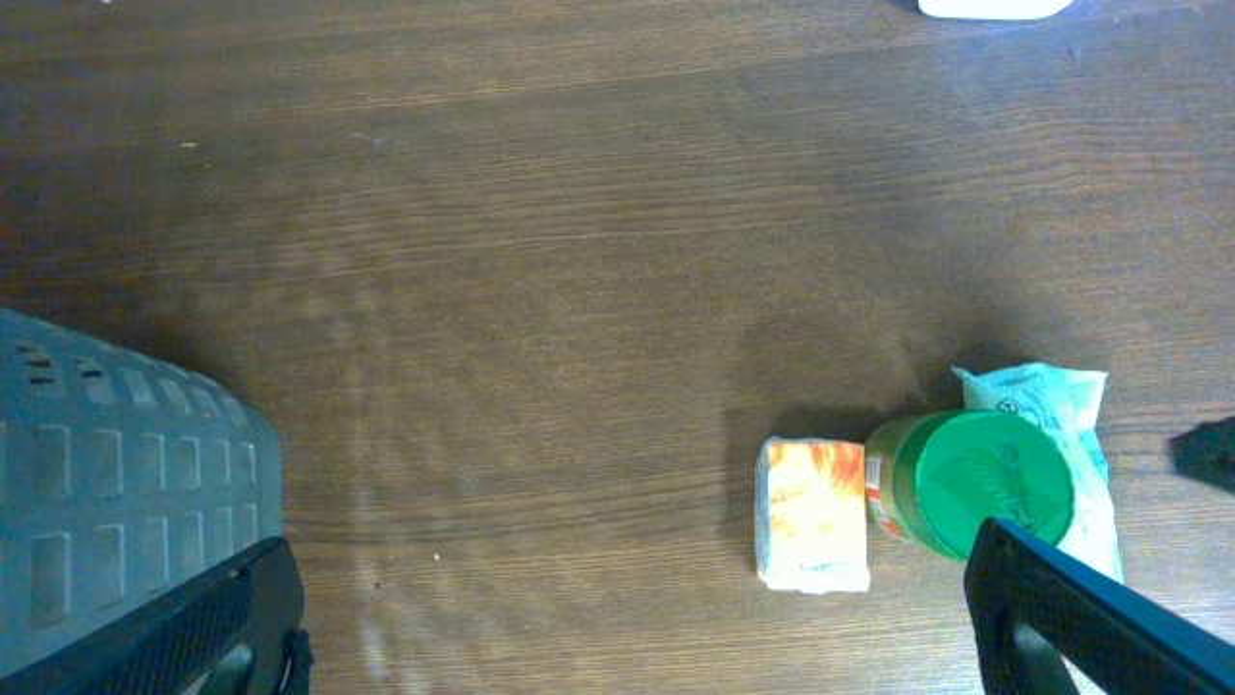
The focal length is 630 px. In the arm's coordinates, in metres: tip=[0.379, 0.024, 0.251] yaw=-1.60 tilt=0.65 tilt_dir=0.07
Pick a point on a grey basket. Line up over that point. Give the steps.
Grey basket: at (139, 456)
Spot straight below the gripper: (652, 498)
Gap right in the image ≈ -0.195 m
Gap up in the image ≈ 0.018 m
Image right, in the arm's axes = (cos(yaw), sin(yaw)) = (cos(-1.60), sin(-1.60)) = (-0.029, -1.000)
Image up, in the arm's axes = (-sin(yaw), cos(yaw)) = (1.000, -0.029)
Move = gap right * image right + gap up * image up = -0.195 * (-0.029, -1.000) + 0.018 * (1.000, -0.029) = (0.024, 0.194) m
Target = tip + move = (0.379, 0.024) + (0.024, 0.194) = (0.403, 0.218) m
Distance to move = sqrt(0.024^2 + 0.194^2) = 0.195 m
Lined up before moving (within 0.02 m)? 0.195 >= 0.02, so no
